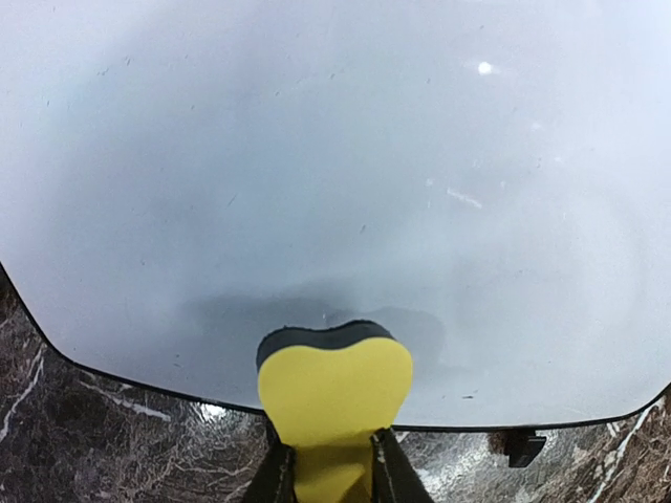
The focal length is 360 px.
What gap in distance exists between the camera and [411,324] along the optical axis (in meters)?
0.140

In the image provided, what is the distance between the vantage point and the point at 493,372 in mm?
148

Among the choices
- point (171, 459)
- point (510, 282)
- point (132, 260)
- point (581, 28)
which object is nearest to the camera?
point (581, 28)

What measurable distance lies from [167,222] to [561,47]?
0.498ft

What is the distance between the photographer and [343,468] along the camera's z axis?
8.3 centimetres

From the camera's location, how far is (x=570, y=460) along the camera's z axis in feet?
0.602

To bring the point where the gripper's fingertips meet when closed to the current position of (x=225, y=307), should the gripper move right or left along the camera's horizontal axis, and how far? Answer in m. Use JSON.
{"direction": "left", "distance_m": 0.046}

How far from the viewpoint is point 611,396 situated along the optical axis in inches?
5.87

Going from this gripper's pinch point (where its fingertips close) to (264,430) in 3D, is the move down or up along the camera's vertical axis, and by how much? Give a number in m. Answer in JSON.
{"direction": "down", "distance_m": 0.057}

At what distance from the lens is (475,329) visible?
0.448 ft

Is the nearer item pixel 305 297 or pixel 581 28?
pixel 581 28

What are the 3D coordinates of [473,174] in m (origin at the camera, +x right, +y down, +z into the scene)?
(0.046, -0.025, 0.105)

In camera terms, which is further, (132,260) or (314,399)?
(132,260)

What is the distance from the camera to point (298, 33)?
0.294 ft

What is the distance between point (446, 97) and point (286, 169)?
0.055m

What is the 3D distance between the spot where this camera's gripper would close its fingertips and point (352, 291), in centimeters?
6.0

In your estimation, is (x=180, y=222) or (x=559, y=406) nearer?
(x=180, y=222)

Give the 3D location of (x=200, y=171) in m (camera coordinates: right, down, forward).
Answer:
(-0.045, -0.029, 0.122)

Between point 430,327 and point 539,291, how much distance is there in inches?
1.84

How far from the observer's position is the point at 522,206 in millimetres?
107

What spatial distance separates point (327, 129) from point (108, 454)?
26.7cm

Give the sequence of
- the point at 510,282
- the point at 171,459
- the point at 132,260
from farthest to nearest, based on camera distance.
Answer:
the point at 171,459 > the point at 132,260 > the point at 510,282

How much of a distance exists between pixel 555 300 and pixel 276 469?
0.120 m

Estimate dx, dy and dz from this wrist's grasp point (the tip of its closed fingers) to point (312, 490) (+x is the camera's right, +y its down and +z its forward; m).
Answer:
(-0.006, 0.010, -0.010)

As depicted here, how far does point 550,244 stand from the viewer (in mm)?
112

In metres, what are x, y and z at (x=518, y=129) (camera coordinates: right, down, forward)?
(0.058, -0.038, 0.094)

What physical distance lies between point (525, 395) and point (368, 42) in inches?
6.77
